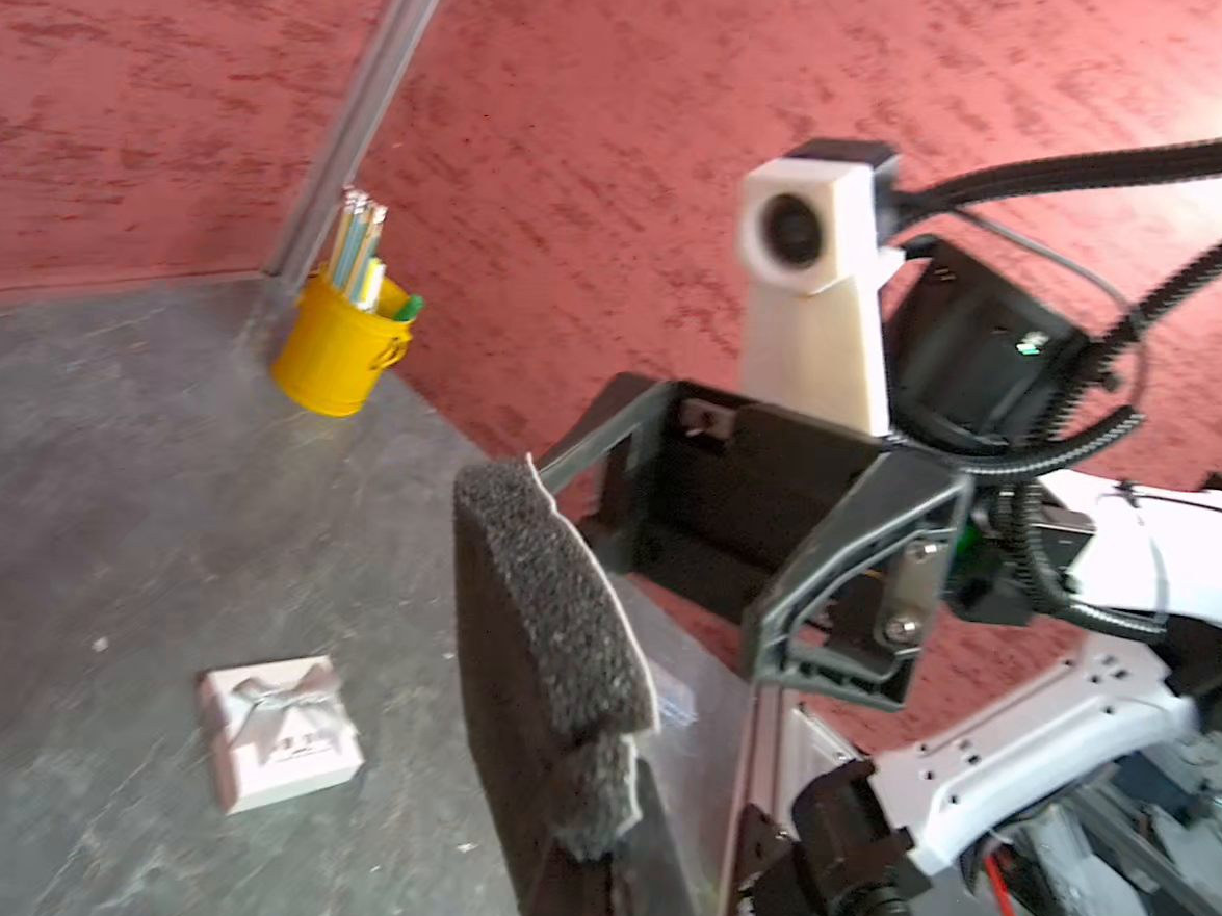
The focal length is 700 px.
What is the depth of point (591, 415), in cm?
23.0
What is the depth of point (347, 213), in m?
0.655
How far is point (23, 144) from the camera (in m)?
0.517
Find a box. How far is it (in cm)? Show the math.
Position in the image: (286, 736)
Endpoints: (263, 664), (296, 796)
Apparent size = √((296 − 263)² + (796 − 664)²) = 136 px
Actual size ≈ 7.6 cm
Depth = focal length × actual size / apparent size = 700 × 7.6 / 136 = 39.1 cm
